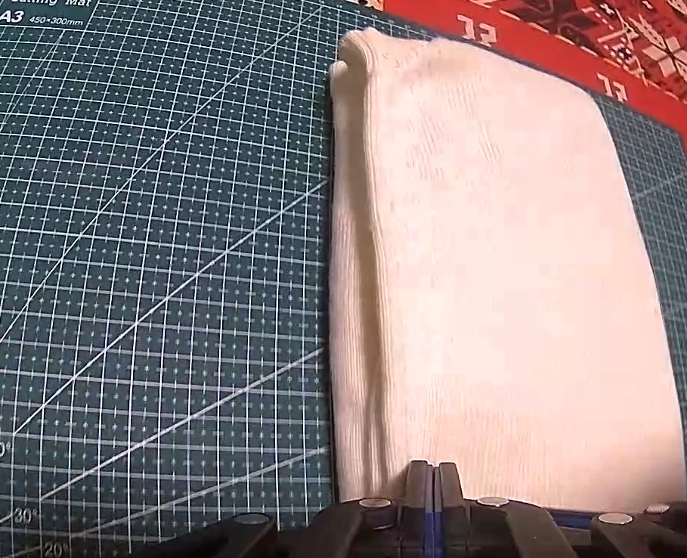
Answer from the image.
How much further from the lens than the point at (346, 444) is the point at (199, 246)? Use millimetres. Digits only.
28
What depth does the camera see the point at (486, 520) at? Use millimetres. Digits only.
101
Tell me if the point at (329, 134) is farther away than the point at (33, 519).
yes
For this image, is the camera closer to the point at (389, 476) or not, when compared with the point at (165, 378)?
yes
